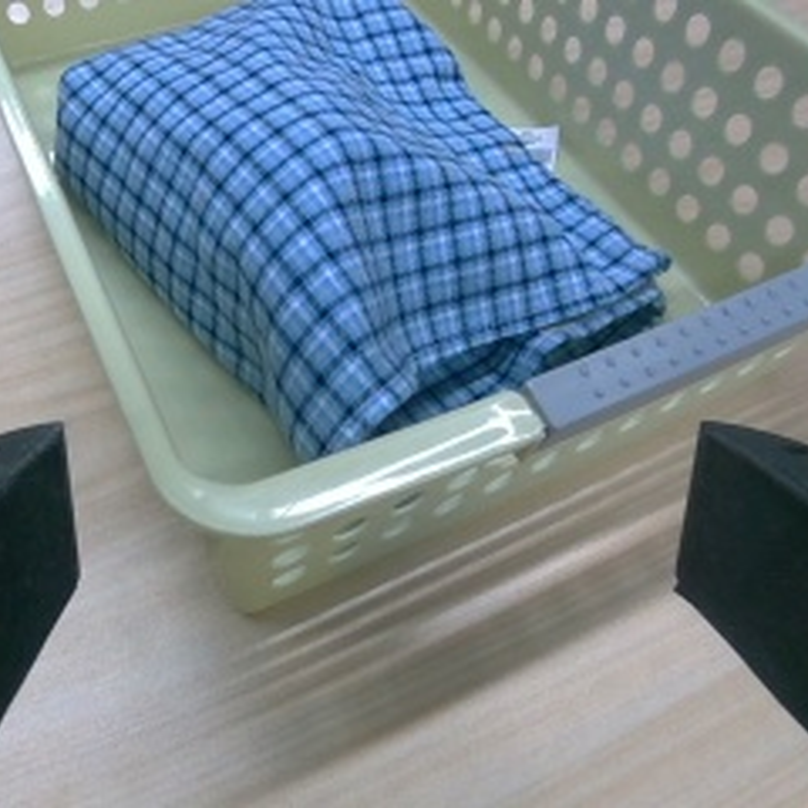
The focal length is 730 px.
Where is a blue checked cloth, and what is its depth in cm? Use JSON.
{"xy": [382, 260], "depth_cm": 20.1}
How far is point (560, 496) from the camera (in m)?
0.21
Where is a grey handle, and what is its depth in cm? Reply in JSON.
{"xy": [675, 355], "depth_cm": 13.7}
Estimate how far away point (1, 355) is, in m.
0.23
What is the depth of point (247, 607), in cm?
18.5
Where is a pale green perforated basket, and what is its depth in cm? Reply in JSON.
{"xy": [762, 159], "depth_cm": 22.0}
